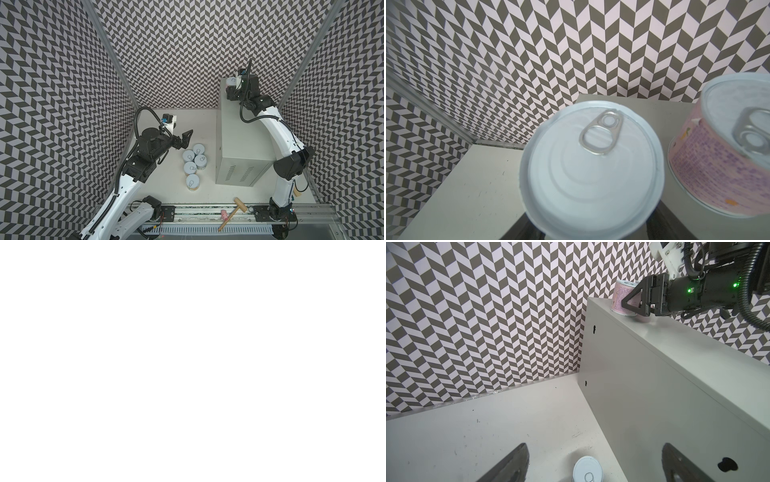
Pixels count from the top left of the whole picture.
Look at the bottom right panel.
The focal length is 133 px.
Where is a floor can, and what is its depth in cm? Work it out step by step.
Position in the image: (587, 470)
Endpoints: (573, 468), (602, 468)
Apparent size = 602 - 573 = 29 px
Real size ≈ 7.3 cm
Depth = focal length · real size / apparent size = 133 · 7.3 / 29 = 33.5 cm
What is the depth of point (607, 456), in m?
0.421
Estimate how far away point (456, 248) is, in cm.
33.4
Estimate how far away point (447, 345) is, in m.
0.416
